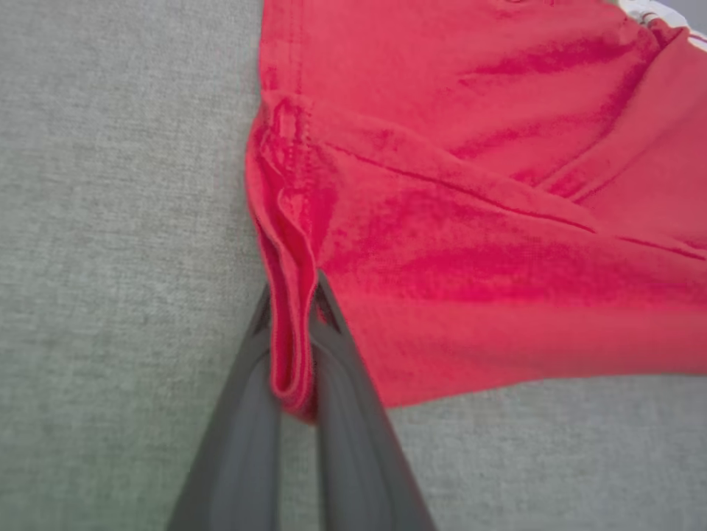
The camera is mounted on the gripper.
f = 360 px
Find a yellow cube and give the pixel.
Not in view.
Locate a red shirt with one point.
(499, 220)
